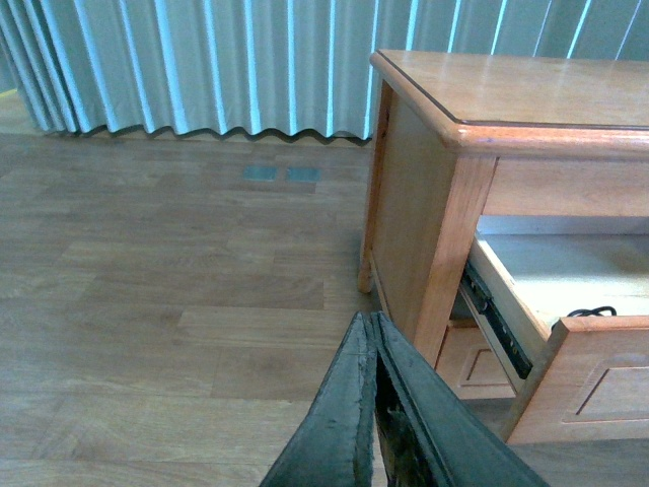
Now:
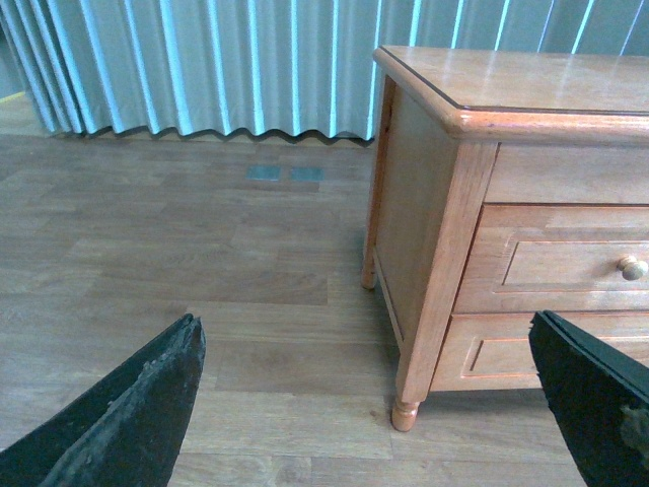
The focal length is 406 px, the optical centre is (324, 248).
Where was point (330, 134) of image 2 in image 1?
[326, 133]
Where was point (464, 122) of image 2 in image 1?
[462, 136]
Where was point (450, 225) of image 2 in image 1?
[448, 238]
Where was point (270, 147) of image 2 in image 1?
[266, 147]
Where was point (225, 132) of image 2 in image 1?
[221, 131]
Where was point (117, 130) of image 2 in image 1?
[111, 129]
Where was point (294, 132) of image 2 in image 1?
[291, 131]
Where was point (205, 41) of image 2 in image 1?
[200, 40]
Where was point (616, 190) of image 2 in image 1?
[614, 202]
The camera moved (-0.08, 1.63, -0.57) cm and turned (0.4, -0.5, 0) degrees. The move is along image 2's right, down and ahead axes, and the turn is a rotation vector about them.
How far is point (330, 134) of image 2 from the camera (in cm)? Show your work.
Same point in image 1: (326, 133)
Lens distortion: small
Without the rotation = (326, 133) rotated by (-0.4, 0.5, 0) degrees = (330, 136)
Disparity in y = 136 - 134 = 2 px, too small to triangulate
Depth ≈ 201.4 cm
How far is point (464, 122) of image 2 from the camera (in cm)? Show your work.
Same point in image 1: (462, 136)
Lens distortion: small
Without the rotation = (462, 136) rotated by (-0.4, 0.5, 0) degrees = (466, 139)
Disparity in y = 139 - 122 = 17 px
Pixels from centre = 139 - 248 = -109 px
Depth = (focal length · move down - pixels from centre · move ahead) / disparity = (406 · 1.63 - (-109) · (-0.57)) / 17 = (661.78 - 62.13) / 17 = 599.65 / 17 = 35.3 cm
